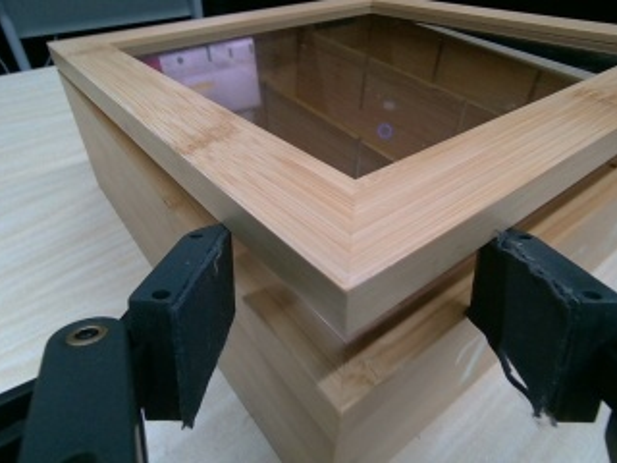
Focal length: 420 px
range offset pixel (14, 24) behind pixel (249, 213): 155.3 cm
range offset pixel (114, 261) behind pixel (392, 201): 13.4 cm
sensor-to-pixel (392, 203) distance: 8.5 cm
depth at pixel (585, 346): 6.6 cm
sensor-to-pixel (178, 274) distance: 7.5 cm
